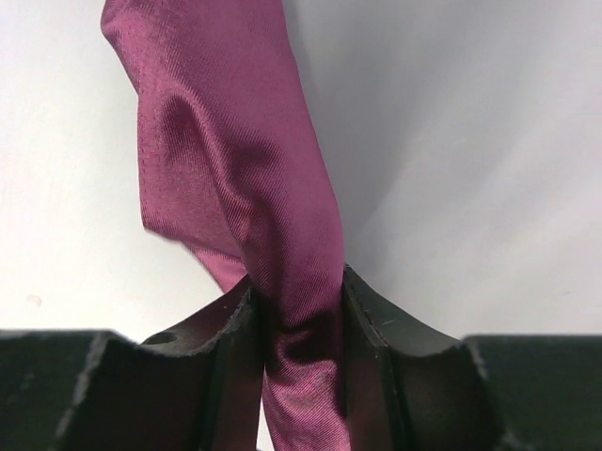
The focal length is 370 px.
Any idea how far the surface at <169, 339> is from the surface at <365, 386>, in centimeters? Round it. 4 cm
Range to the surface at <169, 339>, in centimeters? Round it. 7 cm
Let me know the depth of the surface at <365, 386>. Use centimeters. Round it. 7 cm
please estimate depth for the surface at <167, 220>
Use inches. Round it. 6 in
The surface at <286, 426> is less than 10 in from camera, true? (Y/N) Y
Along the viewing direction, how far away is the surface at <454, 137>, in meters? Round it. 0.13 m
